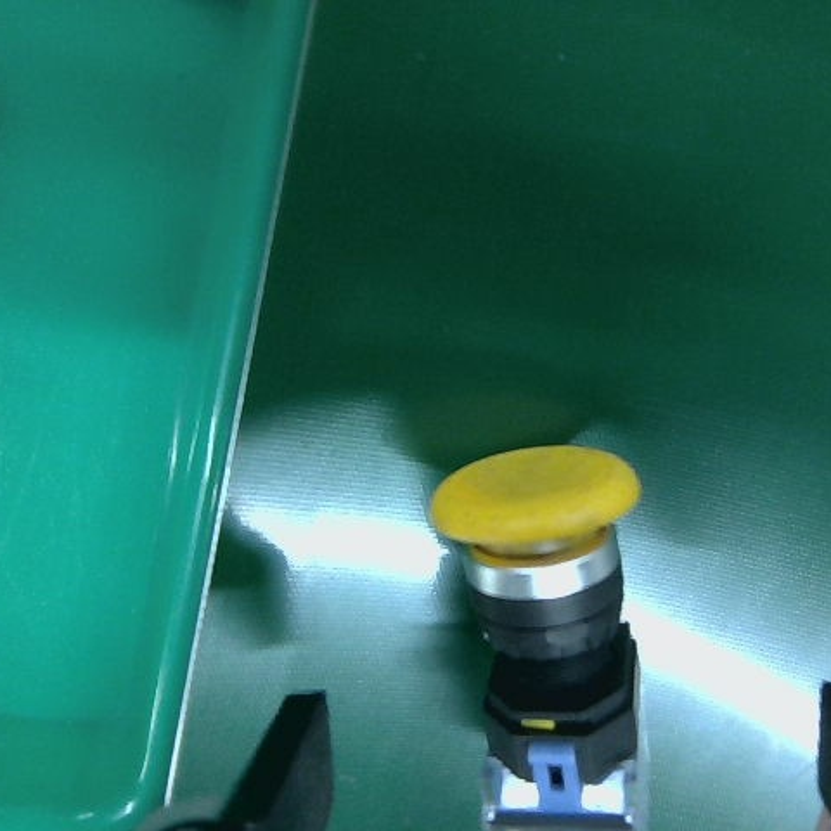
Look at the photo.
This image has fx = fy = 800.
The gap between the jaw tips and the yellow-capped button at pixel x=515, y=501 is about 4 cm.
